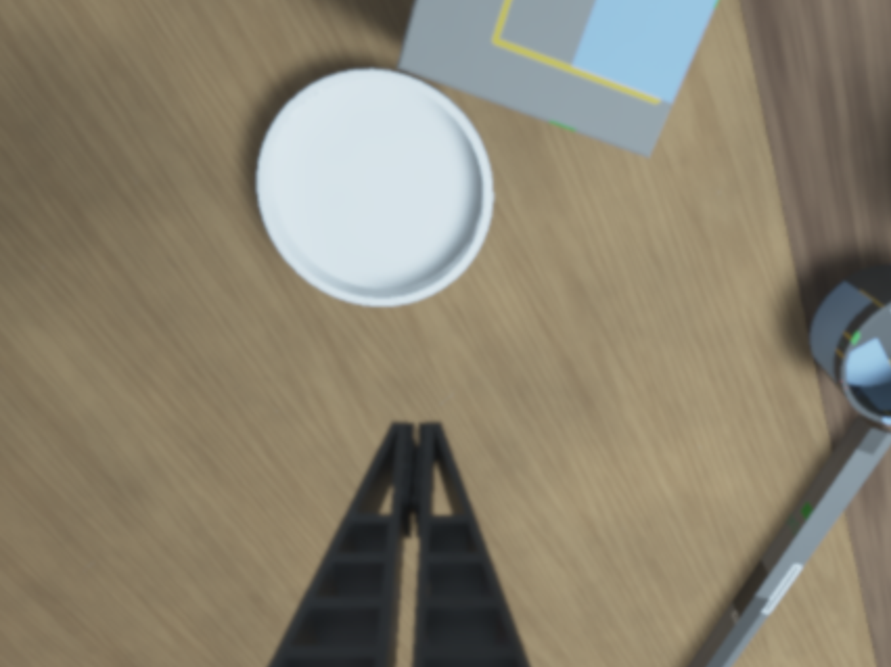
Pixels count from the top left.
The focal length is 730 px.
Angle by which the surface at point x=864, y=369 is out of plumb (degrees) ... 90 deg
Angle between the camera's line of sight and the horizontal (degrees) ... 66 deg
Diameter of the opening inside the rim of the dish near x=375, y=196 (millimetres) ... 80 mm
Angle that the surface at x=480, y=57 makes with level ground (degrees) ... 0 deg
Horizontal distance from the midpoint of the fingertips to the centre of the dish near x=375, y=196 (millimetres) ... 33 mm
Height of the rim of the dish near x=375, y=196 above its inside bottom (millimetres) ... 10 mm
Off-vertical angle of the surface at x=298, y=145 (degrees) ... 90 deg
